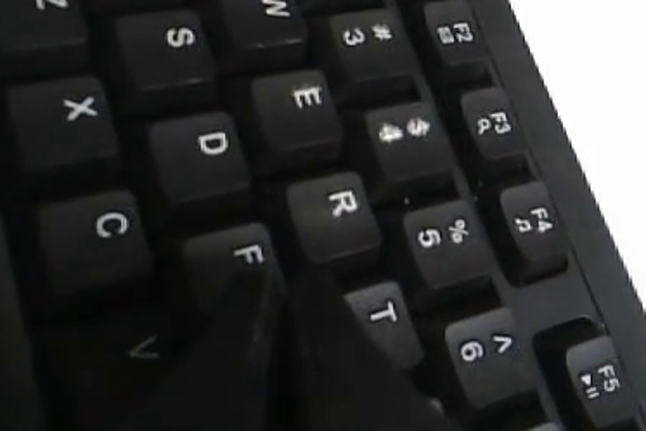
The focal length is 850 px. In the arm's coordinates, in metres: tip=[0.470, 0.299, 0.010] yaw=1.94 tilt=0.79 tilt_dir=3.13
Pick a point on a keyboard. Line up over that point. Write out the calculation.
Keyboard: at (96, 40)
Spot straight below the gripper: (267, 382)
Error right in the picture ~ -0.029 m
Error up in the picture ~ 0.052 m
Picture right, in the arm's axes = (cos(yaw), sin(yaw)) = (cos(1.94), sin(1.94)) = (-0.361, 0.933)
Picture up, in the arm's axes = (-sin(yaw), cos(yaw)) = (-0.933, -0.361)
Move = error right * picture right + error up * picture up = -0.029 * (-0.361, 0.933) + 0.052 * (-0.933, -0.361) = (-0.038, -0.046) m
New position = tip + move = (0.470, 0.299) + (-0.038, -0.046) = (0.432, 0.253) m
Distance to move = sqrt((-0.038)**2 + (-0.046)**2) = 0.060 m
Lined up before moving (within 0.02 m)? 0.060 >= 0.02, so no
